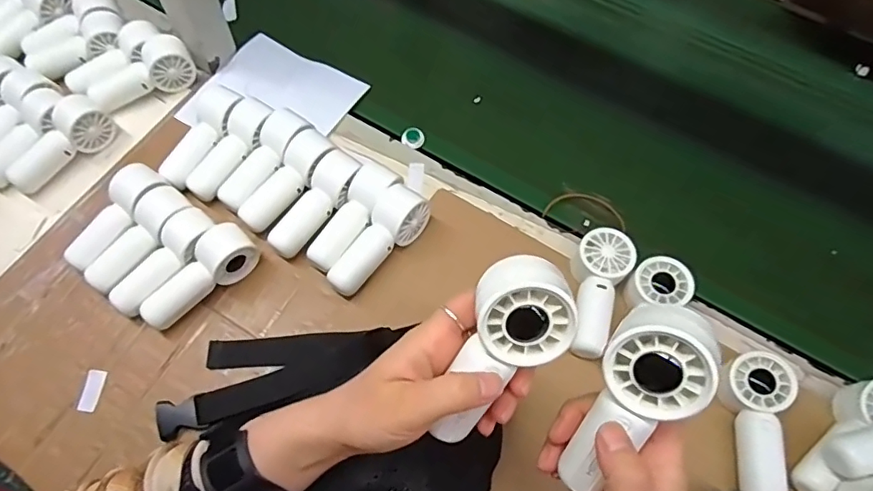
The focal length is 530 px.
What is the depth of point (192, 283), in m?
0.451
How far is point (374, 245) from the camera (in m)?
0.462
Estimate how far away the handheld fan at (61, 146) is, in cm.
52.5
